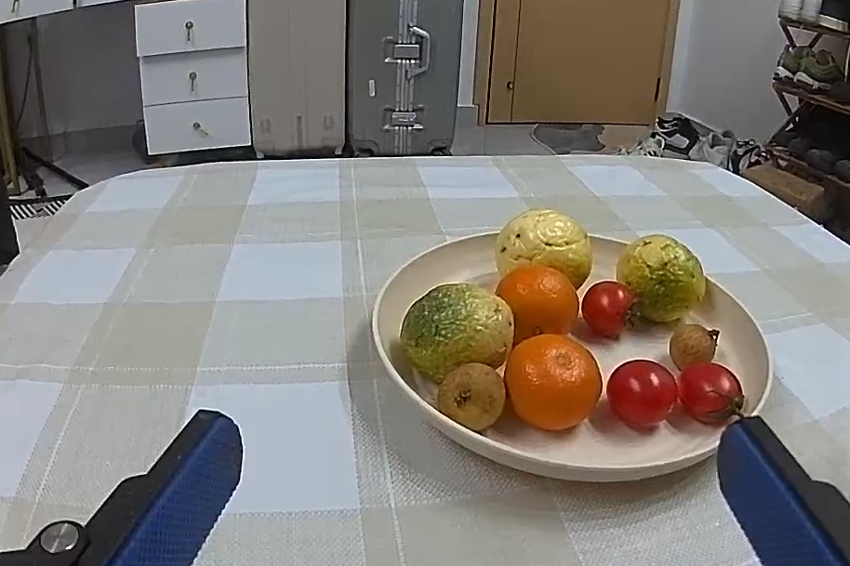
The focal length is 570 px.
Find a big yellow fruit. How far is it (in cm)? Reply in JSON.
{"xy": [541, 235], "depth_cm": 29.7}
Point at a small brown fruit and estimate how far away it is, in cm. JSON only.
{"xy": [470, 395], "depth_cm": 21.7}
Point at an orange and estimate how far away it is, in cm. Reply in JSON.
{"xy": [551, 378], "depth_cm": 21.8}
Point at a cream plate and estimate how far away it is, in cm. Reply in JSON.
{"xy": [598, 449], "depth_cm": 22.4}
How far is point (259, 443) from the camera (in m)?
0.216
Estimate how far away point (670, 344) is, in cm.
27.5
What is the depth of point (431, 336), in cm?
23.5
